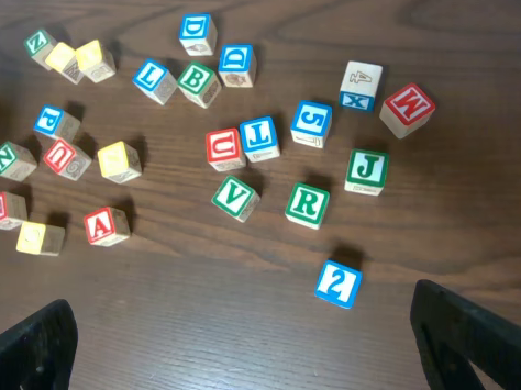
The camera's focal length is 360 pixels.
Which direction, right or left as seen in the image, should the yellow block near x=33, y=230 be nudged to get it farther from the green cube near x=365, y=177? Return JSON.
Answer: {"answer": "left"}
Horizontally in the camera view, the space between the yellow block near x=33, y=230 and the green cube near x=365, y=177 lies on which side of the yellow block near x=33, y=230, left or right? Return JSON.
Answer: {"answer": "right"}
